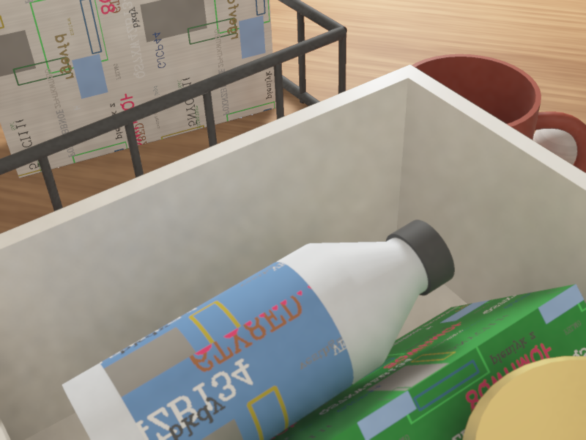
Prompt: In the actual world, the surface at (x=272, y=174) is how far from the surface at (x=275, y=291) in mm? Just the number.
Response: 102

Prompt: Calculate the distance from the surface at (x=582, y=231) to the bottle located at (x=266, y=344). [mm] Just the number.
Response: 154

Prompt: Work out how far the bottle located at (x=266, y=344) is from the camera's viewpoint. [mm] Just the number.
Response: 278

Prompt: What's the depth of the surface at (x=146, y=38) in this frame in mm? Just the number.
Response: 517

Prompt: Which is more close to camera, the surface at (x=241, y=294) or the surface at (x=272, y=174)?
Response: surface at (x=241, y=294)

Prompt: Estimate the distance between the camera and the surface at (x=582, y=231). [mm] Just the number.
Response: 338

